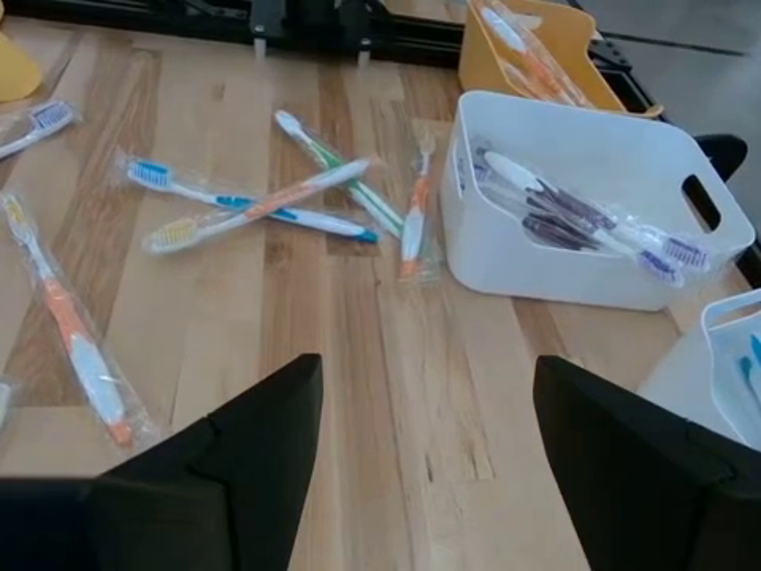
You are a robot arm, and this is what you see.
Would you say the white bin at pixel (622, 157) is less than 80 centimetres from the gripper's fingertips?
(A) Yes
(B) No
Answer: (A)
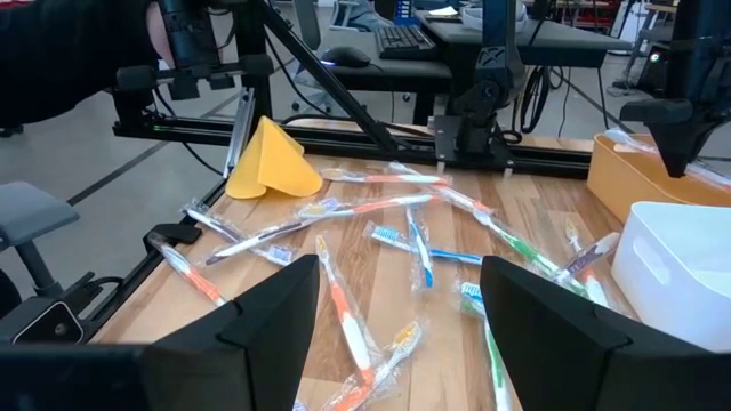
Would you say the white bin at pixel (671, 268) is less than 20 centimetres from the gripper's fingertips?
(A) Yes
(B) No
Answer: (B)
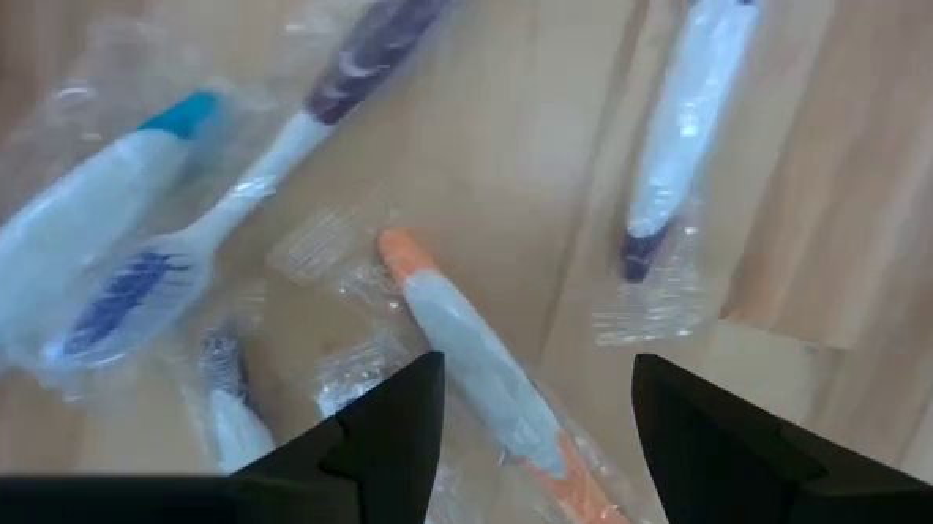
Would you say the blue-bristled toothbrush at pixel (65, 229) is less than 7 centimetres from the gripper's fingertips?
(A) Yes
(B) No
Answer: (B)
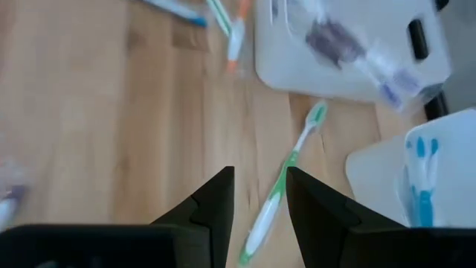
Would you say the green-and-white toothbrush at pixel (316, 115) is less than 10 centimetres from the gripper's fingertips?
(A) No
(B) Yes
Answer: (A)
